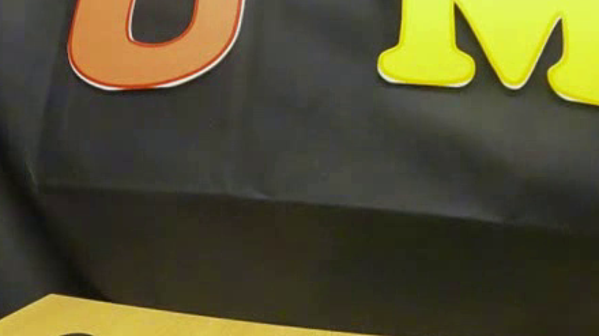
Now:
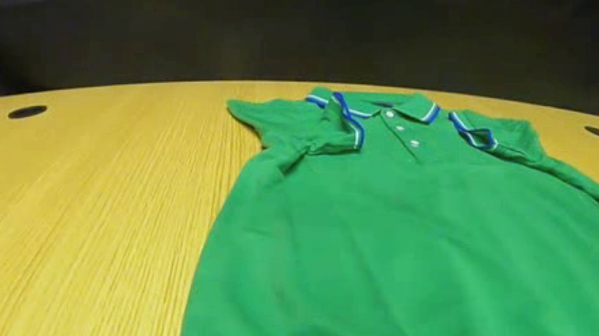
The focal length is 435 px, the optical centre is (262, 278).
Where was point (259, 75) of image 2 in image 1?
[353, 326]
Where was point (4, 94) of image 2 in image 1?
[67, 293]
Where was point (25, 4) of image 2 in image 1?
[89, 190]
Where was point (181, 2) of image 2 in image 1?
[270, 223]
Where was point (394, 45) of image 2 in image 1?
[519, 292]
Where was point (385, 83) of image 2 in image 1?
out of view
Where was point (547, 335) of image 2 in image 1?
out of view
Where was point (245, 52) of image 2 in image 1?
[342, 296]
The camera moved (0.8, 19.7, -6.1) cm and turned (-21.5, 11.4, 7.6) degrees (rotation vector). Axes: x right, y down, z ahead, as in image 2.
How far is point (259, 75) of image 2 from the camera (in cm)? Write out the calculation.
Match in image 1: (353, 326)
Lens distortion: too large to triangulate
Depth ≈ 57.5 cm
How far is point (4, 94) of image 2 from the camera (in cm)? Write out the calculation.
Match in image 1: (67, 293)
Lens distortion: too large to triangulate
Depth ≈ 55.8 cm
